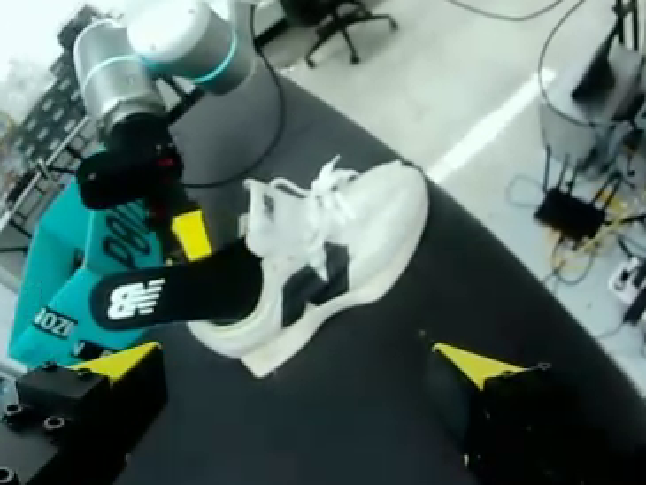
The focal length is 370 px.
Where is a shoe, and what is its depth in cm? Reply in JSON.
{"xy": [335, 243], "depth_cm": 35.2}
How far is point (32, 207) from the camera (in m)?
3.061
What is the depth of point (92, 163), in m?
0.335
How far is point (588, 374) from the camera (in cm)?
21.3
